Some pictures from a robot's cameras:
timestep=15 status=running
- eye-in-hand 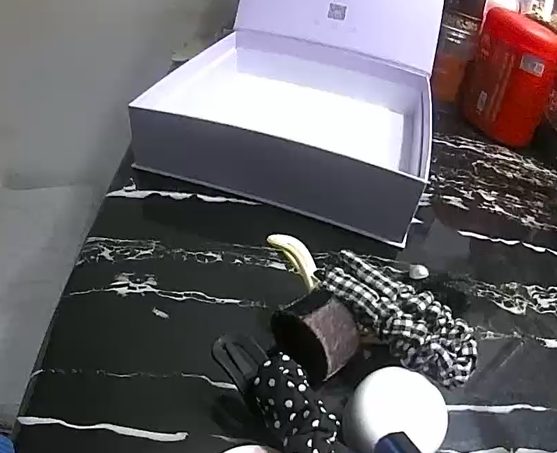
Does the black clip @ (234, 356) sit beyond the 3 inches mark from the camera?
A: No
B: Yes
B
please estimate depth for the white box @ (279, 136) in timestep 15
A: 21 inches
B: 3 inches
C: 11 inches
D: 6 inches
C
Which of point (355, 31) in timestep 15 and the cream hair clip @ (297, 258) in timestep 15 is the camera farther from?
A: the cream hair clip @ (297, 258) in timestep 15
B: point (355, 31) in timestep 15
B
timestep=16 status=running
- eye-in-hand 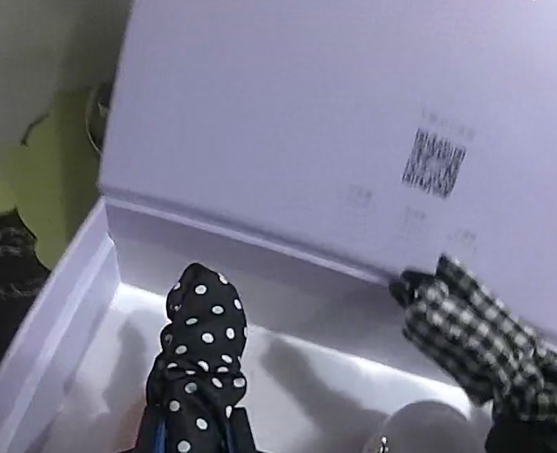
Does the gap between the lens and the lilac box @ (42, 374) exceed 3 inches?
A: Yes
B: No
A
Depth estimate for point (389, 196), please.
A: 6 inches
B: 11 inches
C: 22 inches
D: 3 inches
A
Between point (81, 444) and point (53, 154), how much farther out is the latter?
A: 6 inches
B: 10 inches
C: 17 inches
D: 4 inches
D
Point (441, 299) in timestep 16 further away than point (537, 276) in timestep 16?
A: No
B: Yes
A
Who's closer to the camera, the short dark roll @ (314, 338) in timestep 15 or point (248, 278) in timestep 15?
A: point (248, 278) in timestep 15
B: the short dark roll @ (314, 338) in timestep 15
B
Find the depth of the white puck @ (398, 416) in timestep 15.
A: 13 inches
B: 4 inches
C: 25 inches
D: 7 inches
D
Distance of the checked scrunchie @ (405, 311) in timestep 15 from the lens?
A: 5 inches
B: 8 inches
B
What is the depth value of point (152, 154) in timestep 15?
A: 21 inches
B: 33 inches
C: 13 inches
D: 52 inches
C
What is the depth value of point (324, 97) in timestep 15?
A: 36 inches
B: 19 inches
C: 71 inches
B
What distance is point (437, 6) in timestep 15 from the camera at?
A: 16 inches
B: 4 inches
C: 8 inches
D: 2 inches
A
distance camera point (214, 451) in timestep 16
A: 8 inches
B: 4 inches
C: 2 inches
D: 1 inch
B
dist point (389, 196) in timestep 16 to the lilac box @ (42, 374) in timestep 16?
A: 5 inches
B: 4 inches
A
